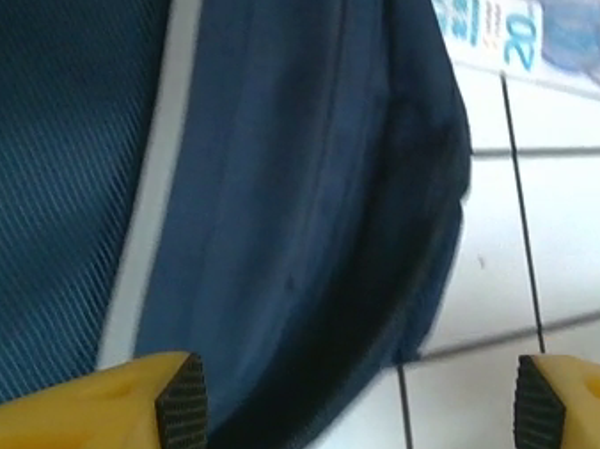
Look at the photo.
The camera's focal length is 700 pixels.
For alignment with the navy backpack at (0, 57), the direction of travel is left.
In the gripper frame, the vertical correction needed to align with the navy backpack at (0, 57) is 9 mm up.
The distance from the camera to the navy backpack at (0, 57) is 183 mm.
